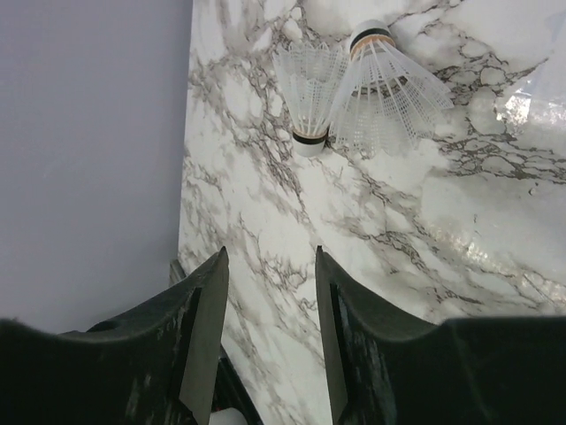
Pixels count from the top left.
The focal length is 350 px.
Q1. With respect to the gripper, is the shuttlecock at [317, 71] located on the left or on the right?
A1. Right.

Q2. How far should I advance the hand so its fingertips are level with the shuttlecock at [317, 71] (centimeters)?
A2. About 16.5 centimeters along the axis.

